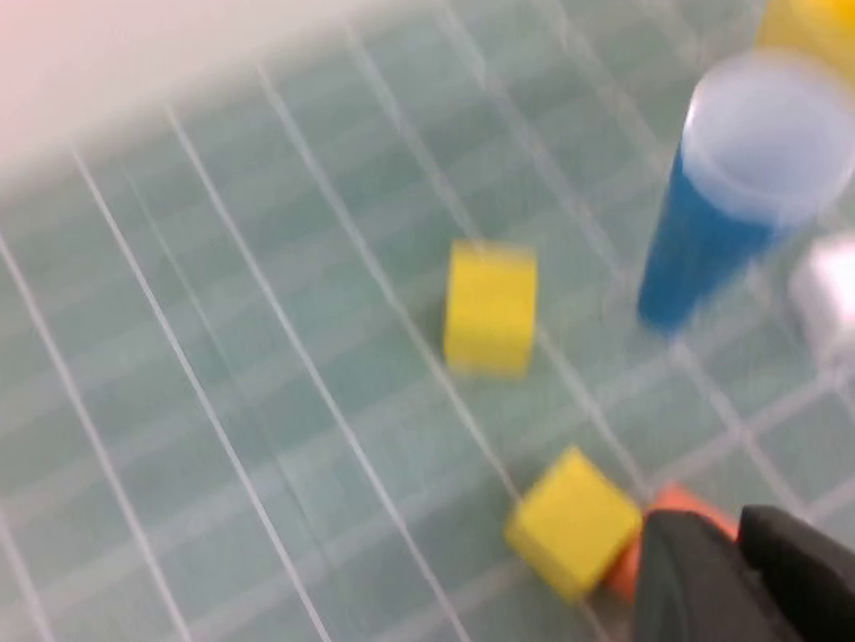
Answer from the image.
In this photo, which way must the blue cup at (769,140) travel vertically to reach the yellow cube at (573,523): up or down?
(A) down
(B) up
-> A
Quick check: is the yellow cube at (573,523) narrow enough for fingers that open to 2 centimeters?
(A) Yes
(B) No
-> B
Getting the blue cup to the yellow cube at (573,523) means moving it which way on screen, right or left?
(A) right
(B) left
-> B
